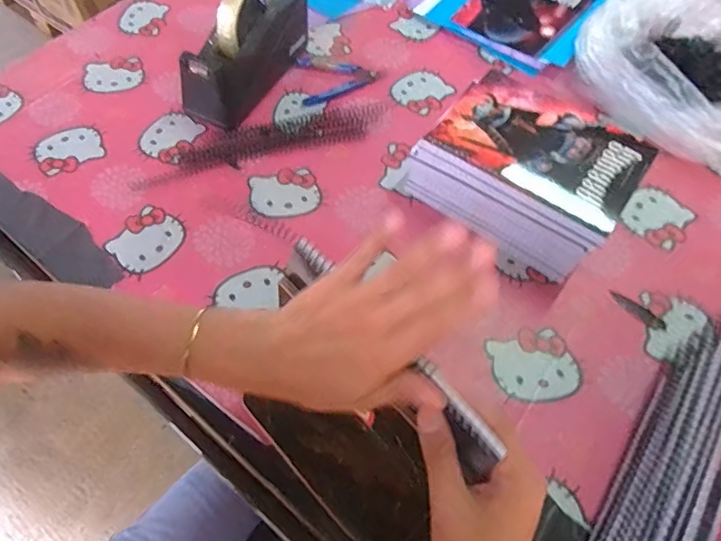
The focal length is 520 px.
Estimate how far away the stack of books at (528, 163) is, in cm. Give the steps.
Opposite edges: (442, 117), (617, 223)
Physical size ≈ 22.1 cm
Apparent size = √((617 - 442)² + (223 - 117)²) = 205 px
Distance = focal length × physical size / apparent size = 520 × 22.1 / 205 = 56.1 cm
